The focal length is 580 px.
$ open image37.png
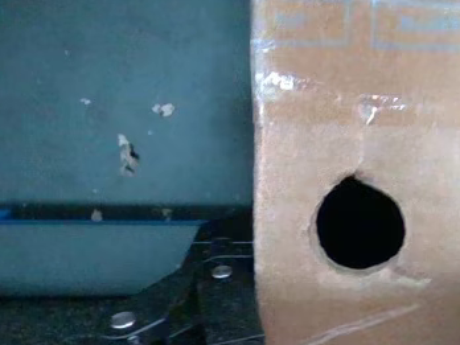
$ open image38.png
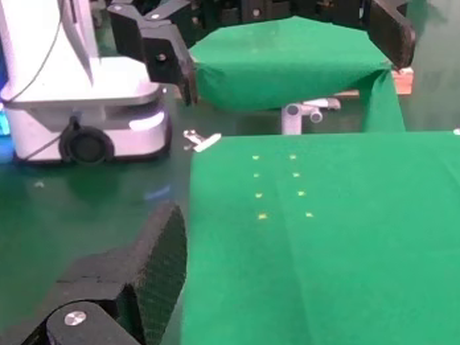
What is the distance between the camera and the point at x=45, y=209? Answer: 197.5cm
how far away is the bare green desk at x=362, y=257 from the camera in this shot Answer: 81.8cm
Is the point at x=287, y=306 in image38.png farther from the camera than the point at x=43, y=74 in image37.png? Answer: yes
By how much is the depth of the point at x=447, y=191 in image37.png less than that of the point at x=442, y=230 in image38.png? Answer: 74.1cm
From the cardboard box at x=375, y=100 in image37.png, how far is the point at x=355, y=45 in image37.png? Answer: 1.0cm
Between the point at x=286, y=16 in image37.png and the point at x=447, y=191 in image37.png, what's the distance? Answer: 4.4cm
